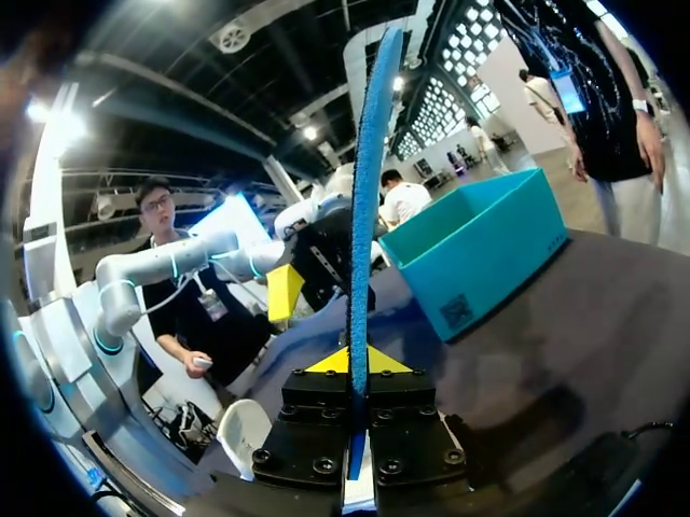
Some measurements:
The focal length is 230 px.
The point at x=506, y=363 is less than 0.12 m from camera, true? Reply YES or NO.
NO
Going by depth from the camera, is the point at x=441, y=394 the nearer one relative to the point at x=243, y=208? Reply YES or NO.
YES
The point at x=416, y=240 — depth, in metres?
0.643 m
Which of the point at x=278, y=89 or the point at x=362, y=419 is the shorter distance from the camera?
the point at x=362, y=419
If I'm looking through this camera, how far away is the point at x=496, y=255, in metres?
0.285 m
